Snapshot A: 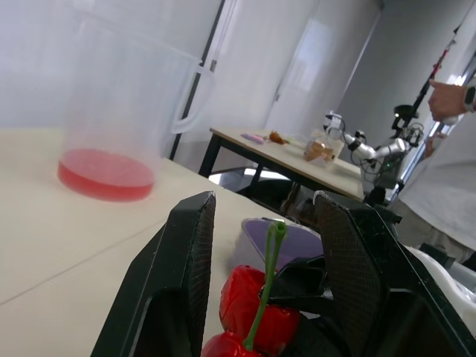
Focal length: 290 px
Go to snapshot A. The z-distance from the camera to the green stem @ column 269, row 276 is 9.4 centimetres.
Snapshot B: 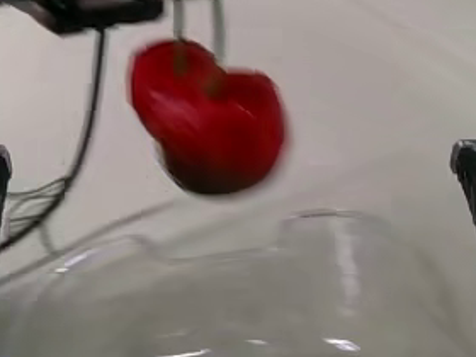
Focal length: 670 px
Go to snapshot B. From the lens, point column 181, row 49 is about 14.5 centimetres away.
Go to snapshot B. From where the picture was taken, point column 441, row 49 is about 46.1 centimetres away.
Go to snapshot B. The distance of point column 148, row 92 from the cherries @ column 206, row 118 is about 1.6 centimetres.
